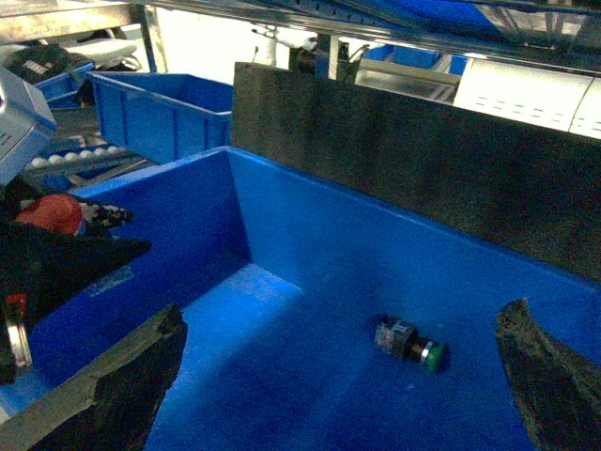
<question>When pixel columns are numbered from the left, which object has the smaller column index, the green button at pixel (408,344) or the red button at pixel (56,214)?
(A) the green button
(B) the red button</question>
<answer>(B) the red button</answer>
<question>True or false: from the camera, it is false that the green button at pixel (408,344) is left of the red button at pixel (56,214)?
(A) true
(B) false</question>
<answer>(A) true</answer>
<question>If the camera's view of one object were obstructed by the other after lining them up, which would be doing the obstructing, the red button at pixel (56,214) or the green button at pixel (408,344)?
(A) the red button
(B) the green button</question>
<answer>(A) the red button</answer>
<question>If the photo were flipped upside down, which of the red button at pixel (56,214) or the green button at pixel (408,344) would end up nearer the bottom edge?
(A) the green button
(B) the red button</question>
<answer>(B) the red button</answer>
